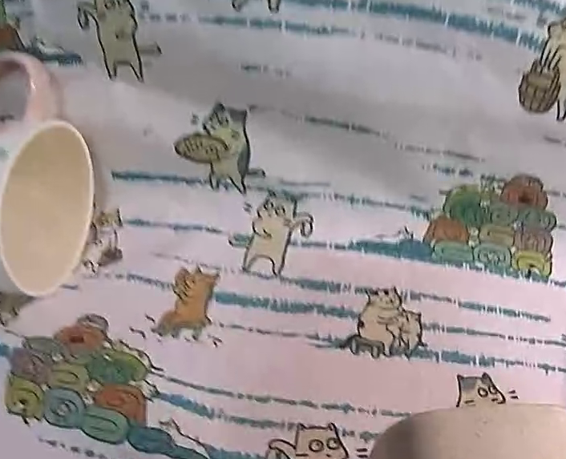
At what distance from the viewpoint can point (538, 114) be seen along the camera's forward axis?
20.2 cm

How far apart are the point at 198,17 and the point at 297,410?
170 mm

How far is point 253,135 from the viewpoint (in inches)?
9.57

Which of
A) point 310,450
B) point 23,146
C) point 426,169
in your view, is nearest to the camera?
point 310,450

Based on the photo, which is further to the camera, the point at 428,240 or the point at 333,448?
the point at 428,240

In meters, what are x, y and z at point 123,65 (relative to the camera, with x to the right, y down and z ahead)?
(-0.080, -0.081, 0.223)

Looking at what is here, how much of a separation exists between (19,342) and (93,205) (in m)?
0.095

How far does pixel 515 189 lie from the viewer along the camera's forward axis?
0.236 meters

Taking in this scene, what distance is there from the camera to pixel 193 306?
0.228 m

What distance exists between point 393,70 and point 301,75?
39 mm

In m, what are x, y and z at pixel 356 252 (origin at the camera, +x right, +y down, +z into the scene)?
(0.038, 0.012, 0.254)

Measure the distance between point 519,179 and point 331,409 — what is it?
0.489 feet

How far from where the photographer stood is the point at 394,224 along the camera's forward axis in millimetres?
261

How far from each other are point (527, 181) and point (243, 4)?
0.163 meters

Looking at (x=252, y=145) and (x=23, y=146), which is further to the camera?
(x=252, y=145)

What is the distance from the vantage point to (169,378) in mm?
196

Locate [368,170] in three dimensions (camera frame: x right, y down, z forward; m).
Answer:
(0.042, -0.030, 0.245)

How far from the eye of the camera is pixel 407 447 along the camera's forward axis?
11.3 cm

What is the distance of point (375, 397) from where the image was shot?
7.45 inches

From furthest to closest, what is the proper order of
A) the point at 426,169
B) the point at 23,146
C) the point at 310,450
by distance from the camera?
the point at 426,169 > the point at 23,146 > the point at 310,450

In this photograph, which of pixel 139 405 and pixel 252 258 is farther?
pixel 252 258

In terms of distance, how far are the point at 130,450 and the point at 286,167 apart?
0.152m

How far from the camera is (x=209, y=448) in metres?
0.171
